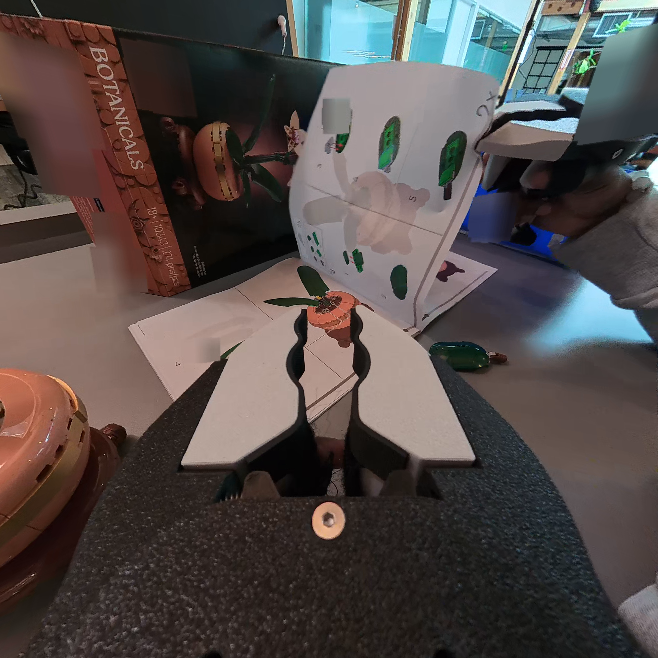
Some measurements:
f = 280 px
Question: Taking depth into account, what's the distance between the raised page at [388, 171] and the surface at [416, 181]? Measure in m. Round it. Reply in plain English.
Answer: As the crow flies, the raised page at [388, 171] to the surface at [416, 181] is 0.03 m.

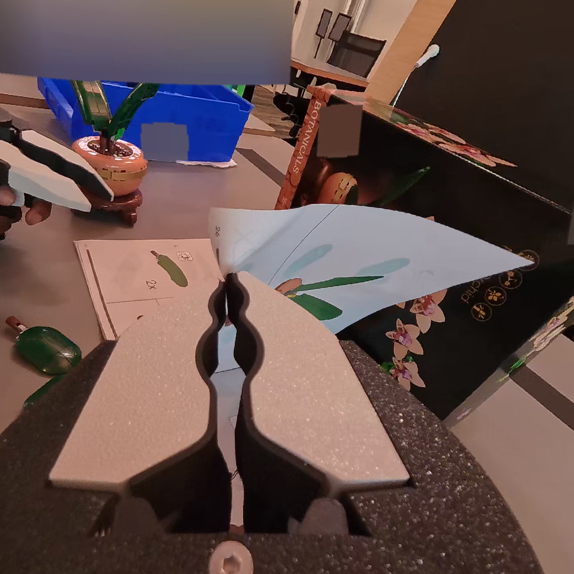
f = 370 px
Question: Taking depth into account, what's the distance between the open booklet at [135, 273] and the flower pot at [110, 164]? Measure in m. Round it. Reply in plain English.
Answer: As the crow flies, the open booklet at [135, 273] to the flower pot at [110, 164] is 0.12 m.

